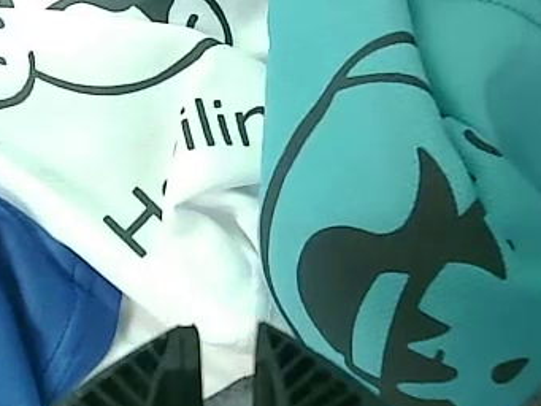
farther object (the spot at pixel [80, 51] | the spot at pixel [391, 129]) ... The spot at pixel [80, 51].
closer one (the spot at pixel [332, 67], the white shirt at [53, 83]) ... The spot at pixel [332, 67].
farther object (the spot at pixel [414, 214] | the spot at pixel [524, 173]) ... The spot at pixel [524, 173].
